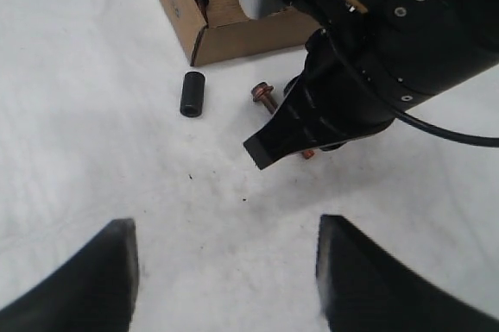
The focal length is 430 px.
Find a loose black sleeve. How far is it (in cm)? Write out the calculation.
Position in the image: (192, 95)
Edge pixels: (190, 117), (195, 72)
Size in the image = √((195 − 190)² + (117 − 72)²) = 45 px
True size ≈ 3.8 cm
Distance = focal length × true size / size in the image = 430 × 3.8 / 45 = 36.3 cm
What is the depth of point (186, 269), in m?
0.28
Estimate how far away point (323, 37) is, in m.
0.22
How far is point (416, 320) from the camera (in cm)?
6.9
